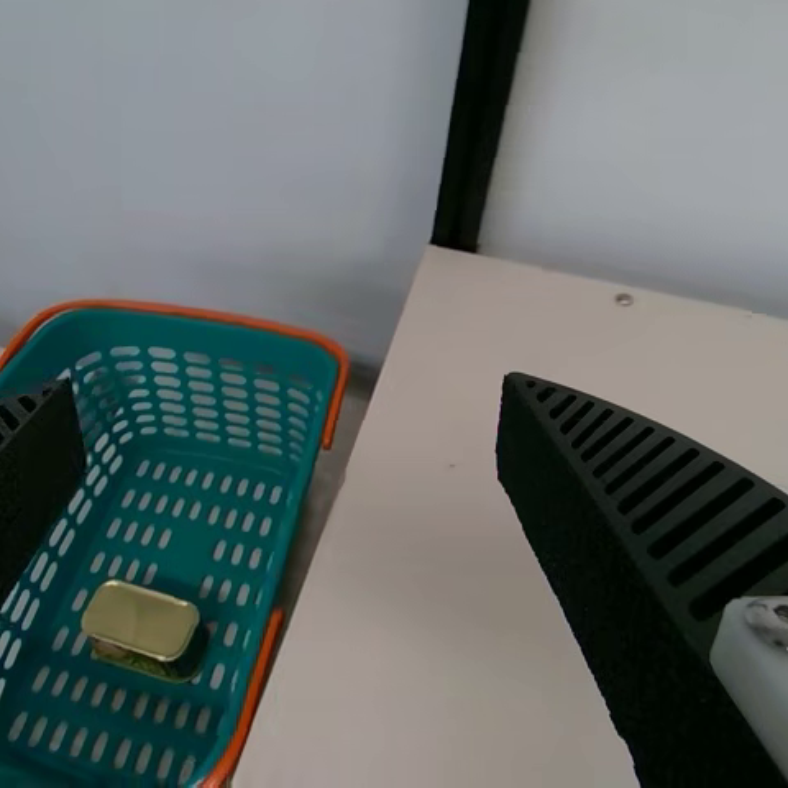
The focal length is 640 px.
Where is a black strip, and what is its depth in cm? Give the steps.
Pixel: (493, 32)
Opposite edges: (452, 117), (502, 126)
Apparent size = sqrt((502 - 452)^2 + (126 - 117)^2) = 51 px
Actual size ≈ 3.7 cm
Depth = focal length * actual size / apparent size = 640 * 3.7 / 51 = 46.4 cm
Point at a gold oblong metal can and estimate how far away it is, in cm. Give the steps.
Pixel: (143, 631)
Opposite edges: (84, 612), (201, 648)
Apparent size = sqrt((201 - 84)^2 + (648 - 612)^2) = 122 px
Actual size ≈ 10.0 cm
Depth = focal length * actual size / apparent size = 640 * 10.0 / 122 = 52.5 cm
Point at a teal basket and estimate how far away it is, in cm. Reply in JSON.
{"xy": [206, 409], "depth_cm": 64.2}
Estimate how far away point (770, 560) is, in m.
0.076
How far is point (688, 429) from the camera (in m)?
0.436
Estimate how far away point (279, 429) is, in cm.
63.0
